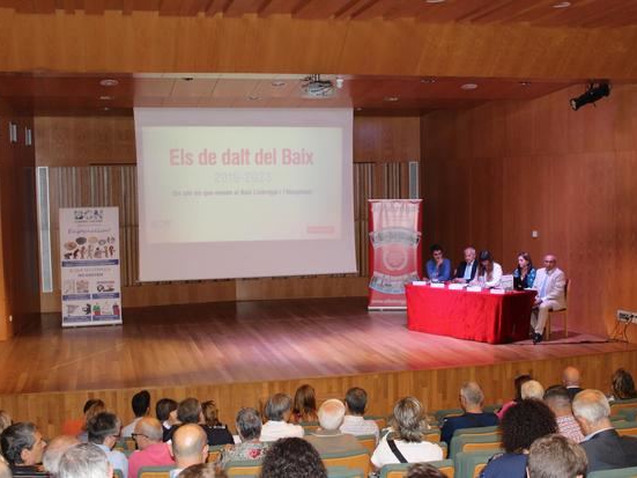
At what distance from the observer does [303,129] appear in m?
11.6

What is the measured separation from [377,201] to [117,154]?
15.2 ft

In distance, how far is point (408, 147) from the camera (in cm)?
1537

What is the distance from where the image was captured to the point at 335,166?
11.8 meters

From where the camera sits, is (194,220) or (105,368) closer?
(105,368)

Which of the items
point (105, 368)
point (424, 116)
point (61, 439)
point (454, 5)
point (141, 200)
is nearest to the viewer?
point (61, 439)

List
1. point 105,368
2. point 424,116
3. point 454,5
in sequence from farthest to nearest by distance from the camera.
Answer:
1. point 424,116
2. point 105,368
3. point 454,5

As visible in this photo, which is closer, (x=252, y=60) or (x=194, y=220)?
(x=252, y=60)

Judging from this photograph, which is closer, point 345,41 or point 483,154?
point 345,41

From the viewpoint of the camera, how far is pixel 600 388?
31.1 feet

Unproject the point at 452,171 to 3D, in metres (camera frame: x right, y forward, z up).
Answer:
(2.24, 14.05, 1.12)

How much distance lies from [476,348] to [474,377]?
0.97m

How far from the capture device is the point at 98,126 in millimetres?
14050

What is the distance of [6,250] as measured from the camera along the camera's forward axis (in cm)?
1106

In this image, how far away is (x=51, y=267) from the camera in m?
13.8

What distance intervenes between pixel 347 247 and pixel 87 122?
5.13 metres

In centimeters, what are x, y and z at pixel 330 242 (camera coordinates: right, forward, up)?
(16, 1201, -5)

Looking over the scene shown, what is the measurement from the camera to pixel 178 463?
3785 millimetres

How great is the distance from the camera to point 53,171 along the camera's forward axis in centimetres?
1375

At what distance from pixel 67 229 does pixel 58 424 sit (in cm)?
446

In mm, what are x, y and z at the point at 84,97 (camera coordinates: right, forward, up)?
(-3149, 11333, 1902)

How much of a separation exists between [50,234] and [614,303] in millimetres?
8841

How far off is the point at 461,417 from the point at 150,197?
6.76 meters
